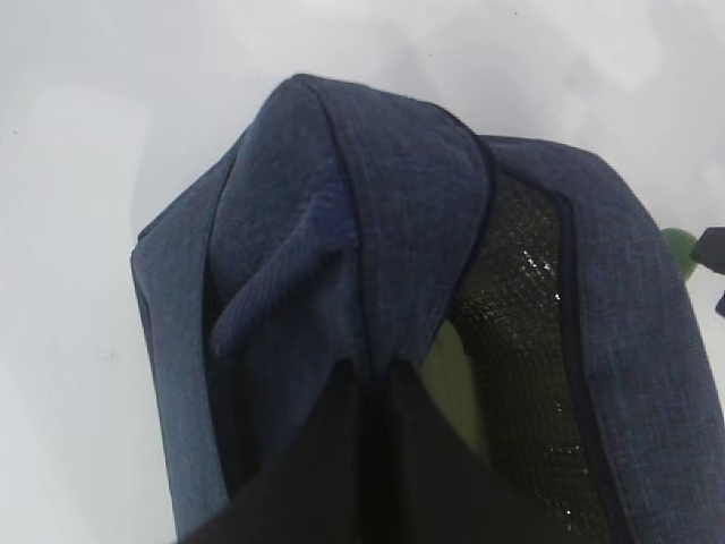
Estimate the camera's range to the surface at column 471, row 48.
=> I'd say 14.9 inches.
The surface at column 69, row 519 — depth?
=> Looks like 10.4 inches.
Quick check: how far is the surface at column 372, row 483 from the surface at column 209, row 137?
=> The distance is about 10.1 inches.
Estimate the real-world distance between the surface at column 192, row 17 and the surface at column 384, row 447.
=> Somewhere around 11.9 inches.
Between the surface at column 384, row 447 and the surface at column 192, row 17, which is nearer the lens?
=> The surface at column 384, row 447, by the look of it.
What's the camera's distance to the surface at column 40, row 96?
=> Close to 11.7 inches.
